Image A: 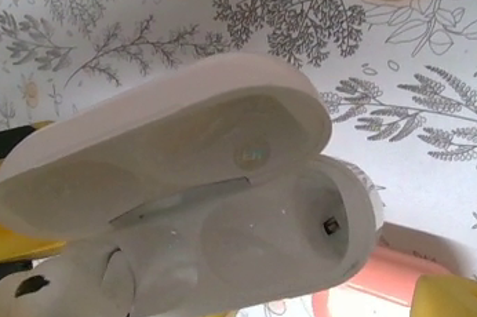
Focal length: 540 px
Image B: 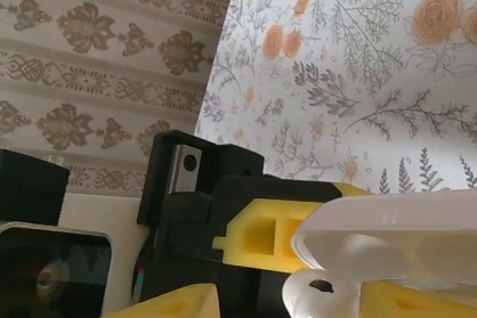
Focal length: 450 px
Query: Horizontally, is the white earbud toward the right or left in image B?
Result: right
